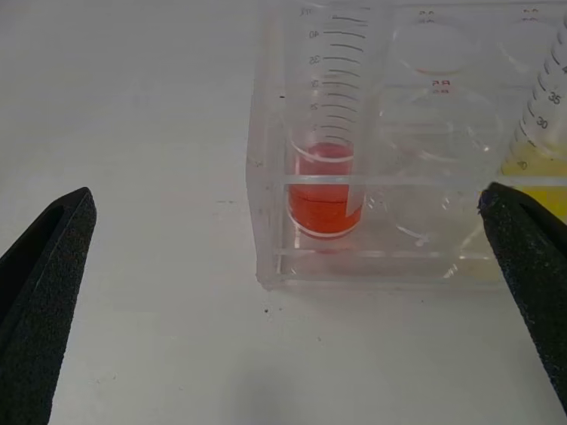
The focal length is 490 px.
What distance is the spot at <121, 367> from the camera at in inches? Approx. 8 inches
What's the range from the camera to the spot at <214, 19> in inches? Approx. 12 inches
The spot at <201, 265> — depth in inches? Approx. 9 inches
From this vantage point, how far off is the spot at <7, 411> in inches? Approx. 3 inches
i need the depth for the spot at <345, 362>
Use inches. Approx. 8 inches
Depth of the spot at <260, 275> from the viewer in inches? Approx. 8 inches
How far are the spot at <260, 275> and the spot at <7, 411> from each other in inches? Approx. 6 inches
